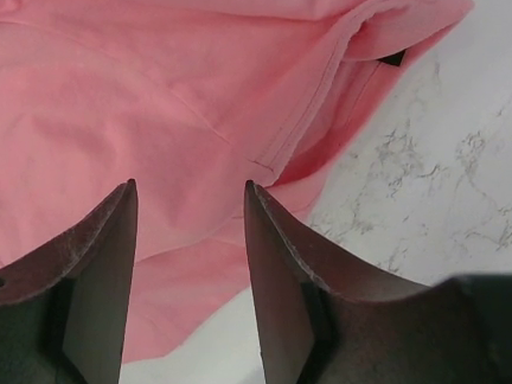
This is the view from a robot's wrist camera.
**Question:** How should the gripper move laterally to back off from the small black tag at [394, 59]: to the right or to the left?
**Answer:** left

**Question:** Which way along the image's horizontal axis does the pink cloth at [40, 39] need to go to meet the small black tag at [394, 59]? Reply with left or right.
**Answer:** right

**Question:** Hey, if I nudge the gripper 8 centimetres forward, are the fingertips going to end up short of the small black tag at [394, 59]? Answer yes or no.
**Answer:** yes

